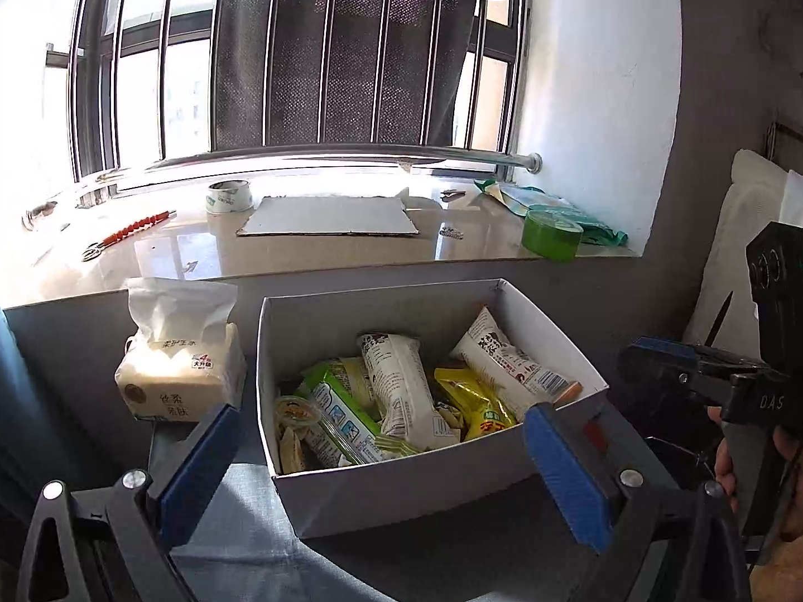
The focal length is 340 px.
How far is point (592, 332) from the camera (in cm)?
64.4
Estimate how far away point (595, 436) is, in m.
0.32
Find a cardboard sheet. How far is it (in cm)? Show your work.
Pixel: (278, 215)
Edges: (250, 216), (407, 216)
Size in the image = 407 − 250 = 157 px
Physical size ≈ 27.0 cm
Distance = focal length × physical size / size in the image = 340 × 27.0 / 157 = 58.5 cm
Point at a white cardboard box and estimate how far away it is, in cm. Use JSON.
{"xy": [302, 331], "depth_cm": 36.0}
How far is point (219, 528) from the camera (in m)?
0.23
